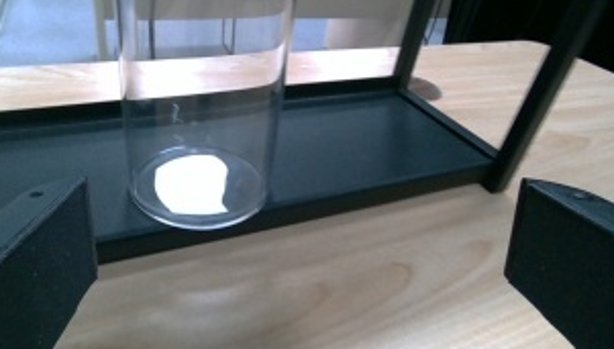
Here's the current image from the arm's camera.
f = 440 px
* **nearer item, the jar at pixel <202, 74> vs the dark tray at pixel <357, 139>:** The jar.
* **depth at the spot at pixel <294, 305>:** 17.7 cm.
* **the spot at pixel <533, 31>/the spot at pixel <329, 335> farther from lens:** The spot at pixel <533, 31>.
* **straight-line distance the jar at pixel <202, 74> to the dark tray at pixel <357, 139>:** 13.4 cm.
* **nearest to cam (the spot at pixel <304, 286>|the spot at pixel <390, 13>):** The spot at pixel <304, 286>.
